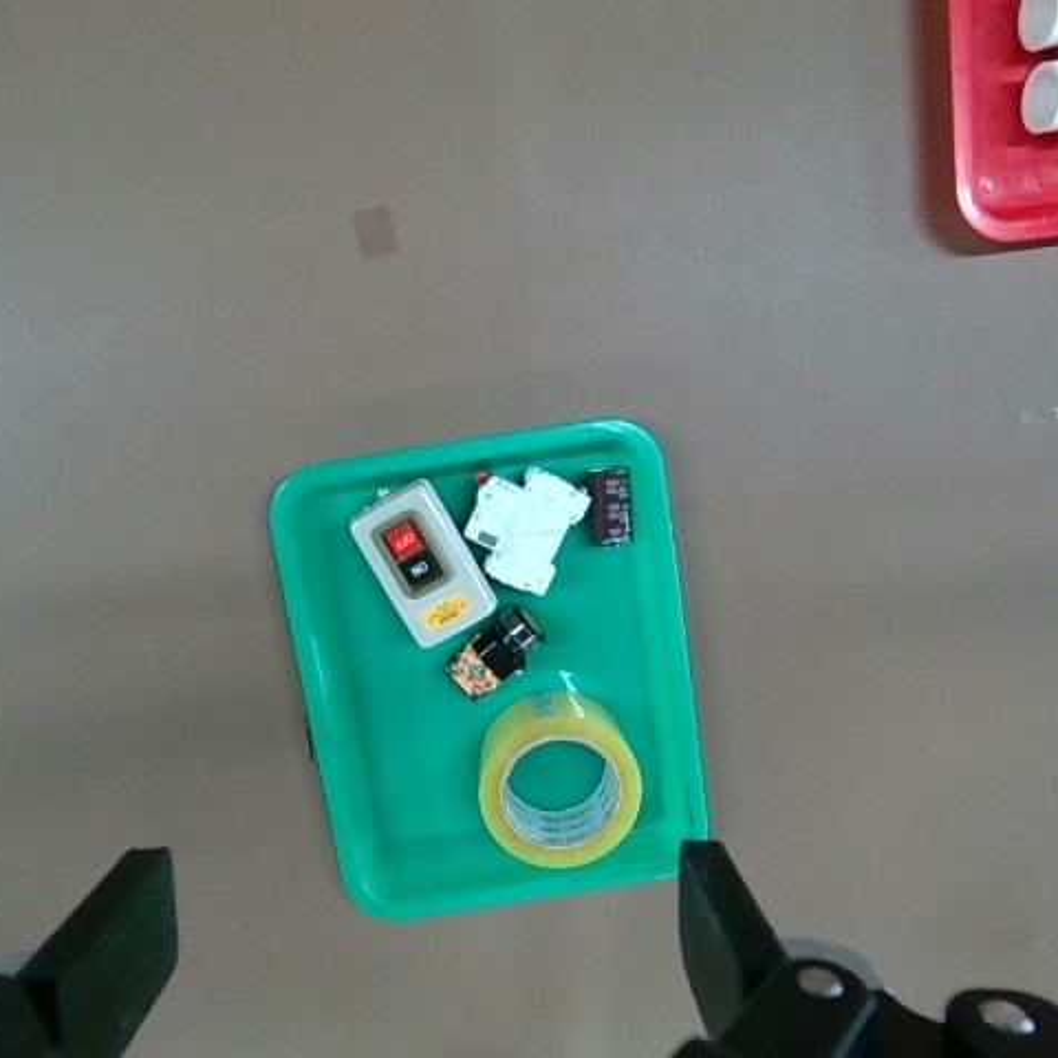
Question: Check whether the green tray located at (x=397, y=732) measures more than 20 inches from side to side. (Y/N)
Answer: N

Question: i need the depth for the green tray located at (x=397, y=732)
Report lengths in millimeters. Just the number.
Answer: 616

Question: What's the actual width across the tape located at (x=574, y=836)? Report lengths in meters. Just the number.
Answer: 0.109

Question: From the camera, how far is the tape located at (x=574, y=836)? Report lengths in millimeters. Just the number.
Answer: 591

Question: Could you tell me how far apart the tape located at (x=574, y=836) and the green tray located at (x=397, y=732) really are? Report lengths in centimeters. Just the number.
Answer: 14.3

